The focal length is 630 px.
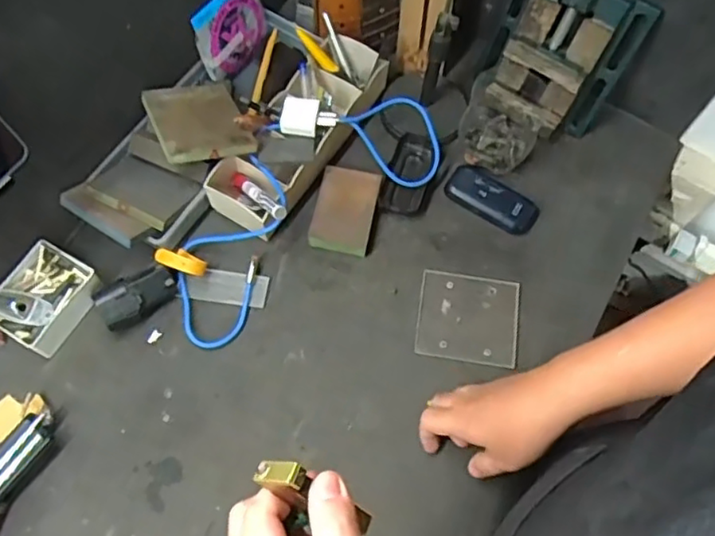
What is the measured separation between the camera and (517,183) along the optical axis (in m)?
0.782

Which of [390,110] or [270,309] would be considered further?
[390,110]

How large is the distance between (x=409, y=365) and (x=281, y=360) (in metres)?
0.142

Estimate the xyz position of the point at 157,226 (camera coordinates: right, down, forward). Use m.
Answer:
(-0.217, -0.045, 0.679)

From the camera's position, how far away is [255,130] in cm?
71.0

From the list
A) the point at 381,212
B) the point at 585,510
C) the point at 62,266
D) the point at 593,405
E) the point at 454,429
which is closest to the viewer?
the point at 585,510

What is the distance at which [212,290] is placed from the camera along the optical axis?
0.716 meters

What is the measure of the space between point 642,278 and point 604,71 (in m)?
0.458

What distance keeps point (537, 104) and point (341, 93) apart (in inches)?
9.79

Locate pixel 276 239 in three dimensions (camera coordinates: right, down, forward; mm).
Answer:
(-96, -33, 742)

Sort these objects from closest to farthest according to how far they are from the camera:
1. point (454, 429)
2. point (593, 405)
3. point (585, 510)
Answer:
1. point (585, 510)
2. point (593, 405)
3. point (454, 429)

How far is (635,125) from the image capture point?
82.6 cm

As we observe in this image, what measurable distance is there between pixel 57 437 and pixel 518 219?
0.564 m

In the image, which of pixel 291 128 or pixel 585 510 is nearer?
pixel 585 510

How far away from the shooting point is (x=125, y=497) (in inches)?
24.79

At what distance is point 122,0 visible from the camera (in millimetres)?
627

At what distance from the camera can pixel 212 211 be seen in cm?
74.9

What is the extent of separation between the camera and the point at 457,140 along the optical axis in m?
0.792

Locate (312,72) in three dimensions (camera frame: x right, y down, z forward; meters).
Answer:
(-0.055, -0.241, 0.772)

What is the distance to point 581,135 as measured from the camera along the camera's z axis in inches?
32.19

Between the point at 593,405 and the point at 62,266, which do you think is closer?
the point at 593,405

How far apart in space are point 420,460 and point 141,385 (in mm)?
310

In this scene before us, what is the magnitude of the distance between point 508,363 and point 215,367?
0.324 metres
